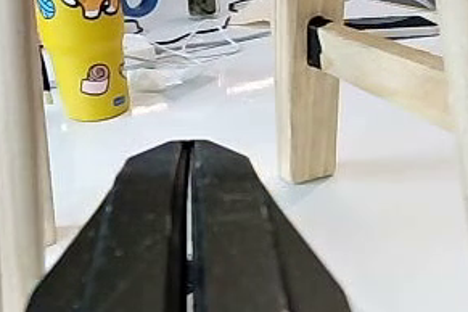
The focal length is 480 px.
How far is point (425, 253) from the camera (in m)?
0.257
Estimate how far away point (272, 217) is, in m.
0.073
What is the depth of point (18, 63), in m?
0.104
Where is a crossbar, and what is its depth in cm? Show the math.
Location: (391, 74)
Edge pixels: (378, 96), (402, 43)
Span in pixels = sqrt((402 - 378)^2 + (96 - 43)^2) = 58 px
Actual span: about 2.4 cm
Depth = focal length * actual span / span in pixels = 480 * 2.4 / 58 = 19.9 cm
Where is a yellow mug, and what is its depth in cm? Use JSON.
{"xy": [79, 7], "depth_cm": 42.9}
